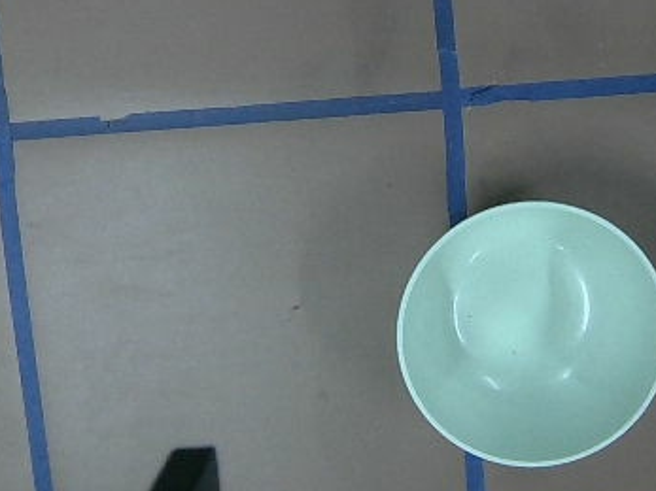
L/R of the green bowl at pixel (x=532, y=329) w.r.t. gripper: Right.
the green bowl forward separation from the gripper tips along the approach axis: 31.6cm.
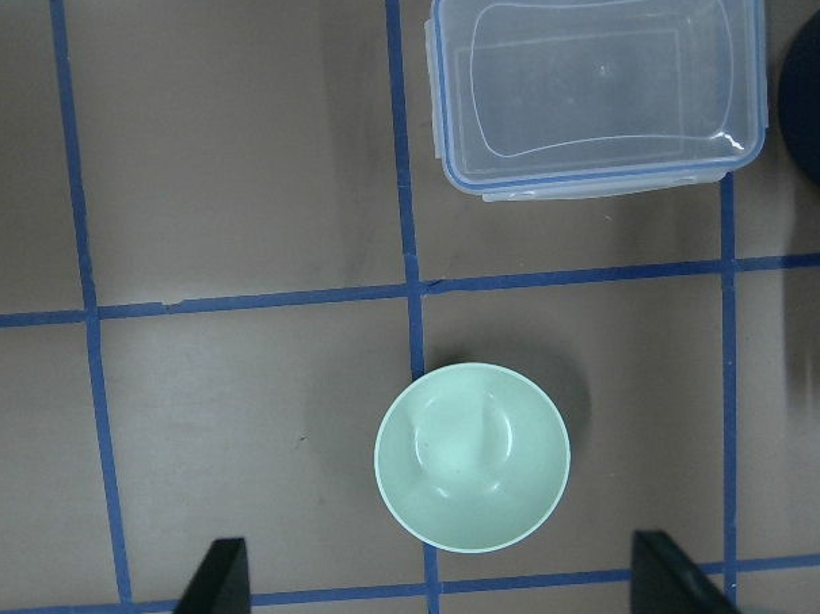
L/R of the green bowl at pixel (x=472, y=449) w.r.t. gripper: Right.
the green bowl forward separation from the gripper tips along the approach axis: 31.7cm.
